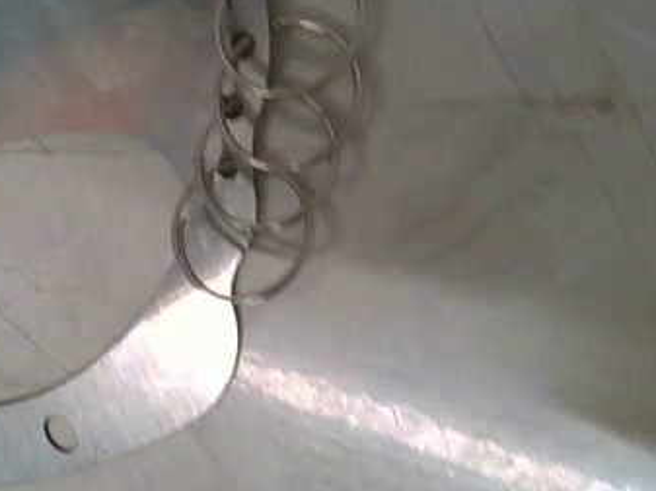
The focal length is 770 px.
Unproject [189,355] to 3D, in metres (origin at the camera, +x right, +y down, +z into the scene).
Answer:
(-0.026, 0.020, 0.140)

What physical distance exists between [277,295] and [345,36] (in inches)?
1.69

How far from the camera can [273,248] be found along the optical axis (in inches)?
5.02

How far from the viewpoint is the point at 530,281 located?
11.3cm

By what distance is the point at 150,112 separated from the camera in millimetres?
130

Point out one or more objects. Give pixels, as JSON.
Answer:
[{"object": "keyring", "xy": [84, 394]}]

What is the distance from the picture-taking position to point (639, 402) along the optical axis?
112mm

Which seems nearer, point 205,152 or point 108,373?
point 205,152

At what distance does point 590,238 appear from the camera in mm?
109

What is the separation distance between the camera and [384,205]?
0.118m

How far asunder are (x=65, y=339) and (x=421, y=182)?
8.1 centimetres

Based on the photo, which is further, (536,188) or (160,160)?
(160,160)

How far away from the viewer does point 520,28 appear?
106 millimetres

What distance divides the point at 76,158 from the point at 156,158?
0.71 inches

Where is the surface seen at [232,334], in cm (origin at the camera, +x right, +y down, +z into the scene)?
(-1.7, 1.6, 13.5)

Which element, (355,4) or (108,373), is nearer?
(355,4)

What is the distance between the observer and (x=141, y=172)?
134 mm
